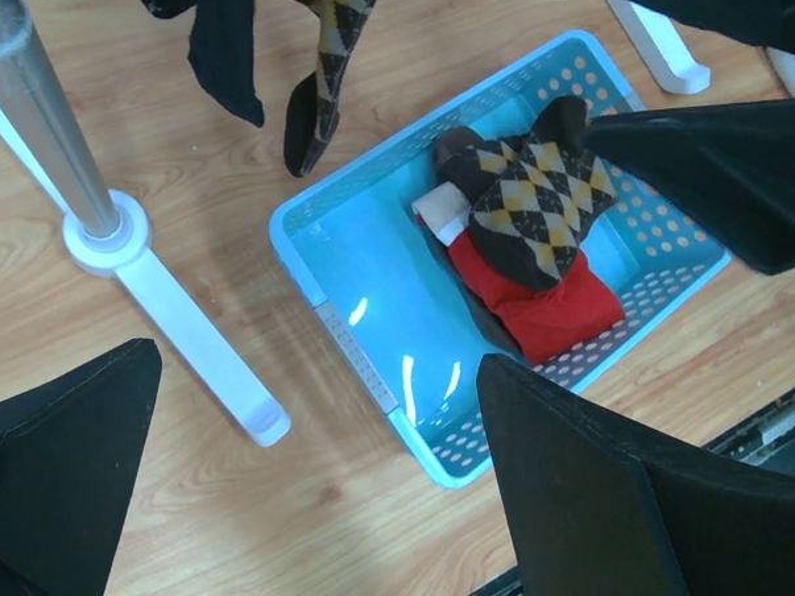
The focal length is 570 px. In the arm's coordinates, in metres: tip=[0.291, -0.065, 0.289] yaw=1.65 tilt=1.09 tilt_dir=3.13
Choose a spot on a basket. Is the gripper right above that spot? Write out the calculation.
Basket: pixel (368, 269)
Where the gripper would land: (250, 386)
Error right in the picture ≈ 0.088 m
Error up in the picture ≈ 0.091 m
Picture right, in the arm's axes = (cos(yaw), sin(yaw)) = (cos(1.65), sin(1.65)) = (-0.079, 0.997)
Picture up, in the arm's axes = (-sin(yaw), cos(yaw)) = (-0.997, -0.079)
Move = error right × picture right + error up × picture up = 0.088 × (-0.079, 0.997) + 0.091 × (-0.997, -0.079) = (-0.098, 0.081) m
New position = tip + move = (0.291, -0.065) + (-0.098, 0.081) = (0.193, 0.016) m
Length of the move = √((-0.098)² + 0.081²) = 0.127 m
Lined up (within 0.02 m)? 0.127 ≥ 0.02, so no
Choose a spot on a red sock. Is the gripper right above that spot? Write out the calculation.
Red sock: pixel (554, 318)
Where the gripper would land: (250, 386)
Error right in the picture ≈ 0.211 m
Error up in the picture ≈ 0.050 m
Picture right, in the arm's axes = (cos(yaw), sin(yaw)) = (cos(1.65), sin(1.65)) = (-0.079, 0.997)
Picture up, in the arm's axes = (-sin(yaw), cos(yaw)) = (-0.997, -0.079)
Move = error right × picture right + error up × picture up = 0.211 × (-0.079, 0.997) + 0.050 × (-0.997, -0.079) = (-0.067, 0.206) m
New position = tip + move = (0.291, -0.065) + (-0.067, 0.206) = (0.224, 0.141) m
Length of the move = √((-0.067)² + 0.206²) = 0.217 m
Lined up (within 0.02 m)? 0.217 ≥ 0.02, so no
